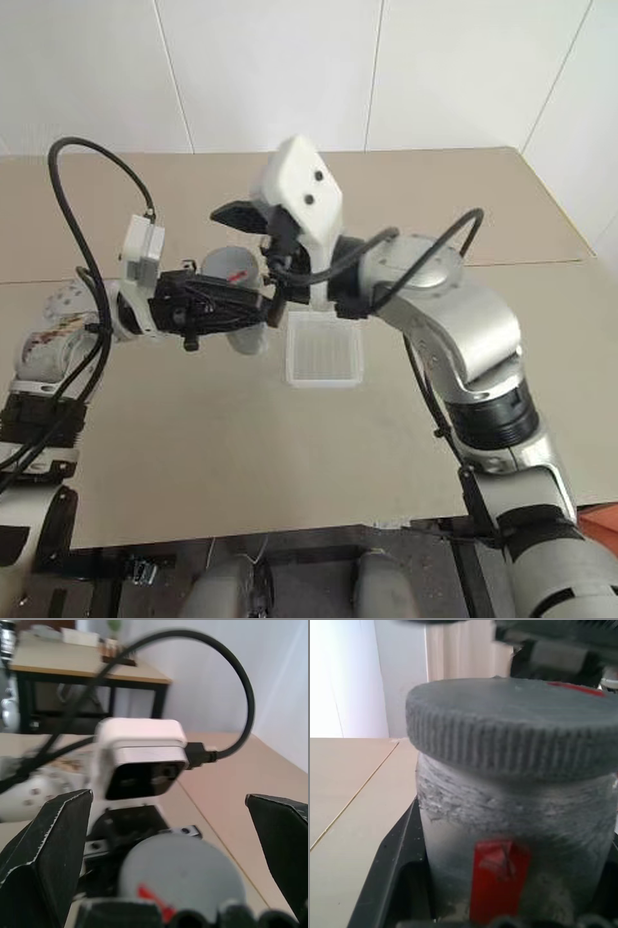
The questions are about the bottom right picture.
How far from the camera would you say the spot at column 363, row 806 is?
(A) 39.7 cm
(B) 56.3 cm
A
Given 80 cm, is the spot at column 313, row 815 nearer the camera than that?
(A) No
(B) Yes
B
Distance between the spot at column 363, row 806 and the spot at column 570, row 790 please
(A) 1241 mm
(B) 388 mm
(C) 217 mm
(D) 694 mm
B
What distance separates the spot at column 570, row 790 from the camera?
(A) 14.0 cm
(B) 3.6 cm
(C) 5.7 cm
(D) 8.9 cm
C
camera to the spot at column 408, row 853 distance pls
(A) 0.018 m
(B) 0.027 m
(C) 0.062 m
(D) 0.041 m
C
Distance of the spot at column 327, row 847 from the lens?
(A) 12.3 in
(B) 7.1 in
A
